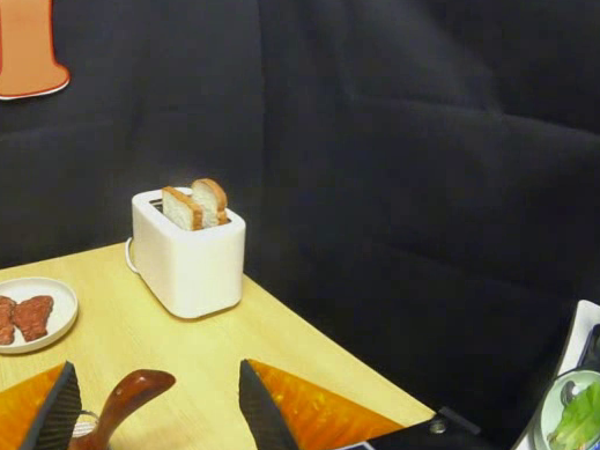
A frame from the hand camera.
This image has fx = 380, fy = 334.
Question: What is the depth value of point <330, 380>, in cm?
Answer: 44.2 cm.

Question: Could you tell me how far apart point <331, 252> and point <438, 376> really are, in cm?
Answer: 40.7 cm.

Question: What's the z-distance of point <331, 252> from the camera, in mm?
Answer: 832 mm.

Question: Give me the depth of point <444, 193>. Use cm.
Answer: 64.4 cm.

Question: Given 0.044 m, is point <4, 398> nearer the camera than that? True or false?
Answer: False.

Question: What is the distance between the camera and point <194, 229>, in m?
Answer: 0.480 m.

